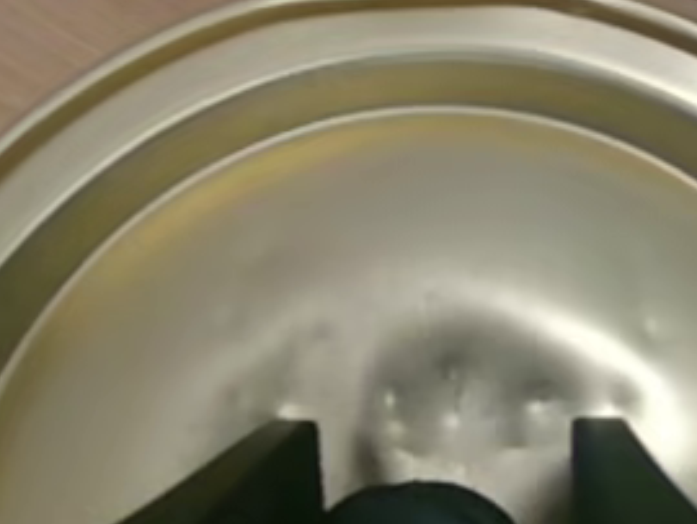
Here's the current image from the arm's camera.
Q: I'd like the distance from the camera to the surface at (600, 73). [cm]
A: 13.6 centimetres, roughly.
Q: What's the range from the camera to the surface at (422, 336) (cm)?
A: The depth is 14.3 centimetres.
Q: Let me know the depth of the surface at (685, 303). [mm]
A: The camera is 136 millimetres from the surface at (685, 303).
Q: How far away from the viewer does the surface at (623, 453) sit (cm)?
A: Estimated at 11.0 centimetres.
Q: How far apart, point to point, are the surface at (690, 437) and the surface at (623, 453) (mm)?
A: Estimated: 29 millimetres.
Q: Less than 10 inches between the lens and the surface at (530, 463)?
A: yes
